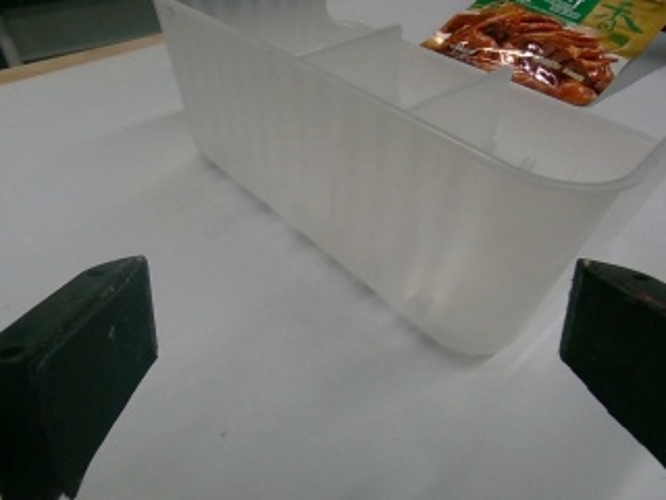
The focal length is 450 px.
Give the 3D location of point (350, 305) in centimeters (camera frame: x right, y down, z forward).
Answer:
(0.8, 2.5, 20.3)

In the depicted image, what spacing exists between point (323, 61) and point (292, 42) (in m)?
0.056

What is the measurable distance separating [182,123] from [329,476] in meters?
0.250

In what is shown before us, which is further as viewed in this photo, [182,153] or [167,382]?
[182,153]

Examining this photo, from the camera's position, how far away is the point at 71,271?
208 millimetres

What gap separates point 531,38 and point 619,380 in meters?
0.393

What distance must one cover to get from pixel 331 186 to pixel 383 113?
4.9cm

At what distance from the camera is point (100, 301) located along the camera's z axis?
0.074m

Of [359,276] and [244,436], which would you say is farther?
[359,276]

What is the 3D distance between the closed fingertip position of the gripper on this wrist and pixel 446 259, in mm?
56

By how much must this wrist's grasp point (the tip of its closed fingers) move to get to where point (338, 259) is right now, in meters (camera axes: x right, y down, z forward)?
(-0.003, -0.003, 0.101)

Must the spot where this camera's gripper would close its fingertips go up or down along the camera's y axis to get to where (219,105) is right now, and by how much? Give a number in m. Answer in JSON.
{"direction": "up", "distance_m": 0.081}

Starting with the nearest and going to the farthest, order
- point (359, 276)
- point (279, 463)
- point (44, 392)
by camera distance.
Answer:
1. point (44, 392)
2. point (279, 463)
3. point (359, 276)

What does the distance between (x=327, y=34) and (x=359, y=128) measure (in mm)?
184

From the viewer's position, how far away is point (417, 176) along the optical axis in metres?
0.148

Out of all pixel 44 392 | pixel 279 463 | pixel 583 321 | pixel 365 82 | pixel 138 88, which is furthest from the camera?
pixel 138 88

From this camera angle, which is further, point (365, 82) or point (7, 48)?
point (7, 48)

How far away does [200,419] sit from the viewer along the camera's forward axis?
0.529 feet

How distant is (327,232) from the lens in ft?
0.683

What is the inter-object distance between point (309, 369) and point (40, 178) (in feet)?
0.662

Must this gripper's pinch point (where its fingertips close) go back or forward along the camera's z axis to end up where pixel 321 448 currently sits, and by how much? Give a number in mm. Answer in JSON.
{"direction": "forward", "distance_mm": 43}

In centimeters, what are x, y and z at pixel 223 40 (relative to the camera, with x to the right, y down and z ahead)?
(-4.7, -9.0, 19.1)

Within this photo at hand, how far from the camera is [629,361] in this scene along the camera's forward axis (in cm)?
8.0

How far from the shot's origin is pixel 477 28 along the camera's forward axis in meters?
0.417

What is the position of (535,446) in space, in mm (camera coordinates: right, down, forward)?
(72, 70, 162)

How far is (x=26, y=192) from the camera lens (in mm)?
248

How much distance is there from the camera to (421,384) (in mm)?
177
